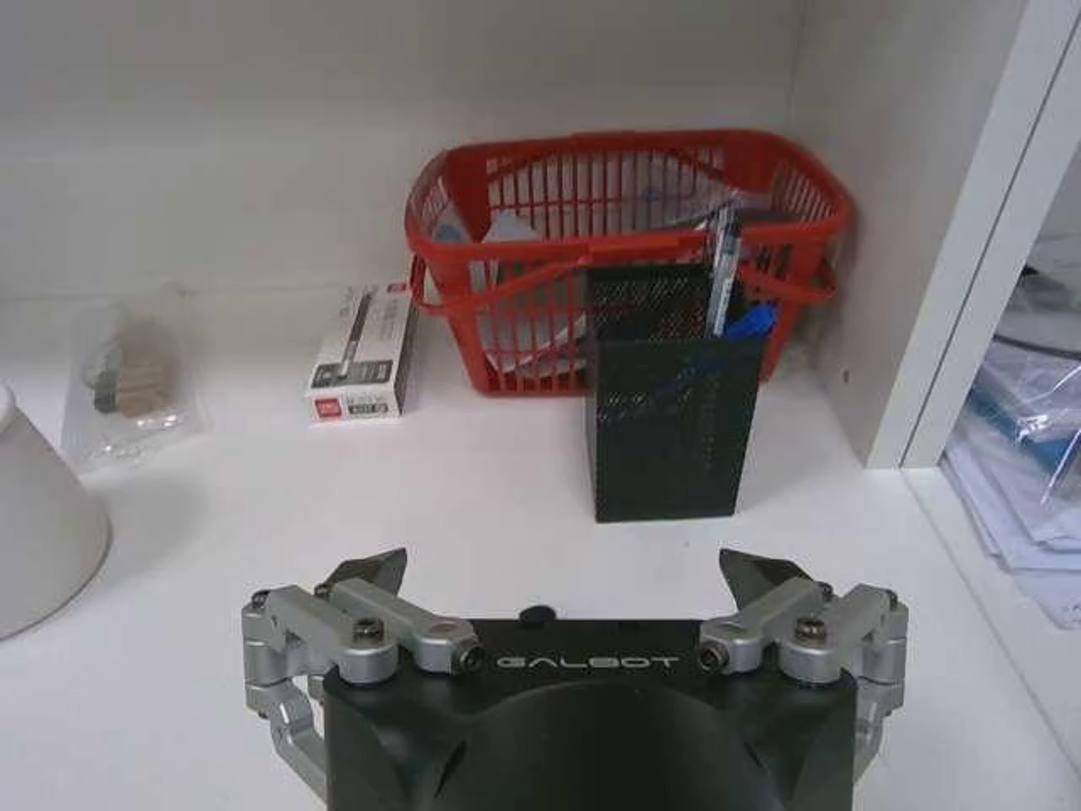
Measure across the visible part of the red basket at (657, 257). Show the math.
Real size ~ 24.2 cm
Edges: (413, 277), (829, 243)
Size in pixels = sqrt((829 - 413)**2 + (277 - 243)**2) = 417 px
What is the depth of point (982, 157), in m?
0.257
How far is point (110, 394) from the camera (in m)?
0.439
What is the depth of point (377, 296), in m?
0.504
